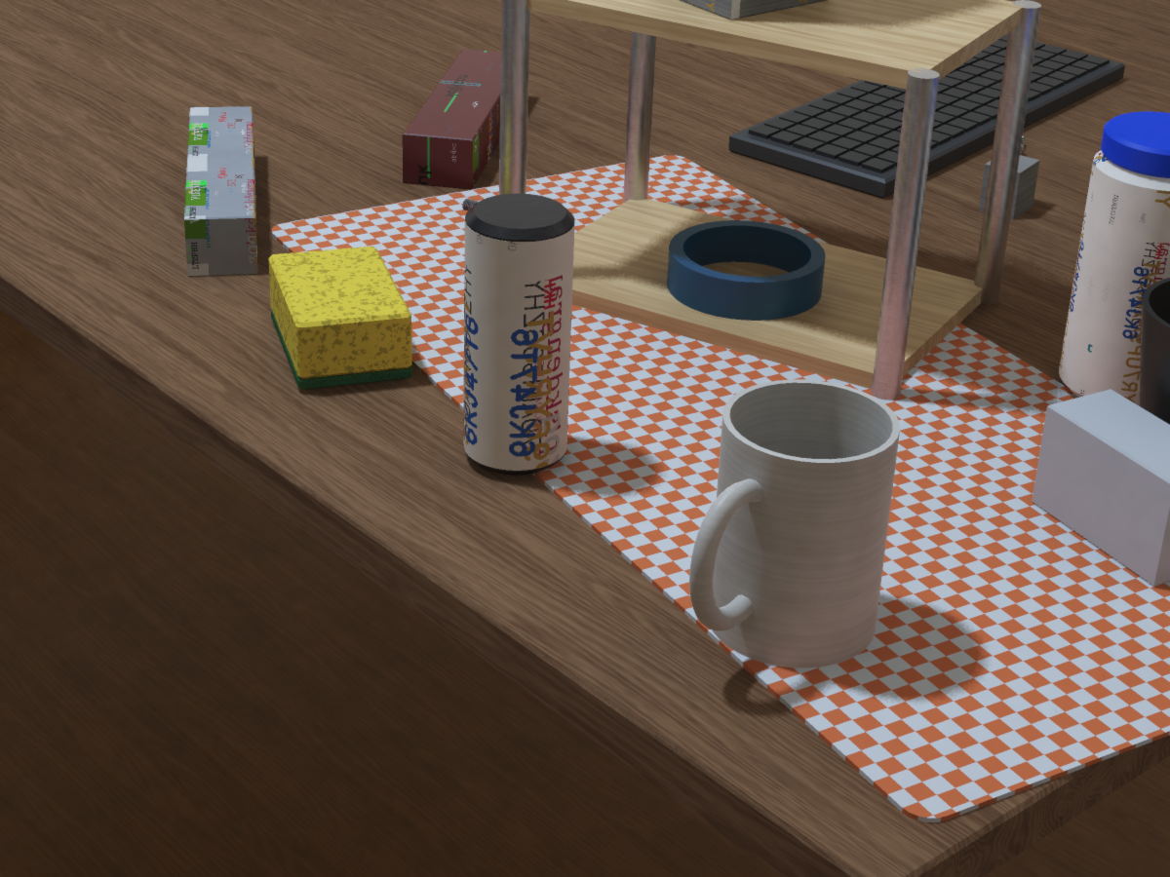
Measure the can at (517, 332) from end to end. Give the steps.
Physical size ~ 14.0 cm
Endpoints: (514, 475), (520, 194)
Apparent size = sqrt((520 - 514)**2 + (475 - 194)**2) = 281 px
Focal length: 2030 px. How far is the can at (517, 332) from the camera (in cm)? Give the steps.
Depth = focal length * physical size / apparent size = 2030 * 14.0 / 281 = 101.1 cm
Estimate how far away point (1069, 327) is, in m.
1.112
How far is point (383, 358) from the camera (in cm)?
110.1
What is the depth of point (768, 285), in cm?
116.1
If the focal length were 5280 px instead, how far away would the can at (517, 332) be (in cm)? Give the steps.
Depth = focal length * physical size / apparent size = 5280 * 14.0 / 281 = 263.1 cm
